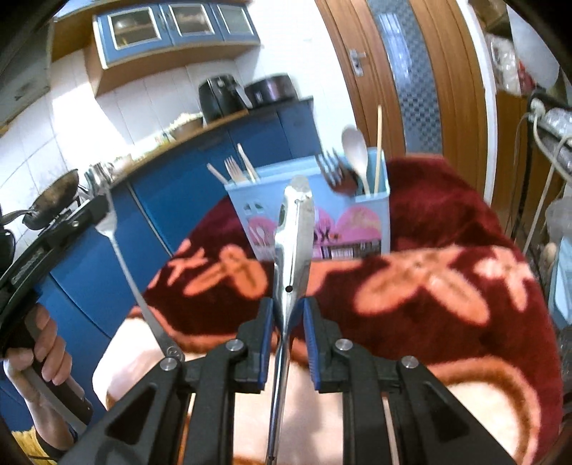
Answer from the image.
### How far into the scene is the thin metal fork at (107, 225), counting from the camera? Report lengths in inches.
5.7

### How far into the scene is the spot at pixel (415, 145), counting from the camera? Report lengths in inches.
42.9

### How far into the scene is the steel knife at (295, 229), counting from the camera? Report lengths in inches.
4.5

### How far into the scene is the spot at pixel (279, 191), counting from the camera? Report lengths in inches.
9.1

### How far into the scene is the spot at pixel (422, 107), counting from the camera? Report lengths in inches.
35.5

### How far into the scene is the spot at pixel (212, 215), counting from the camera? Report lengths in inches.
19.2

